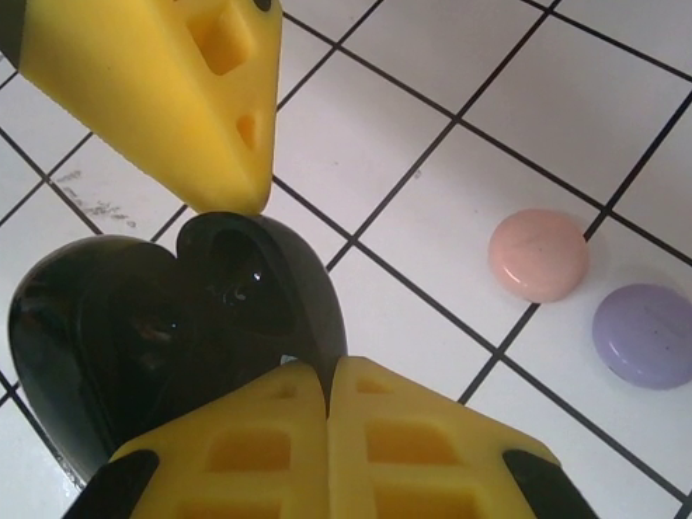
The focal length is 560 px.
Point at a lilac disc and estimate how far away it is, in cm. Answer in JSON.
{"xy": [650, 335], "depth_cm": 25.8}
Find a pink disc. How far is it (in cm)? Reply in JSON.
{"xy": [538, 255], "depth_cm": 28.3}
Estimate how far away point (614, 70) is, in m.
0.336
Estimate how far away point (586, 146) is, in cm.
32.0
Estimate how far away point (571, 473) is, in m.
0.259
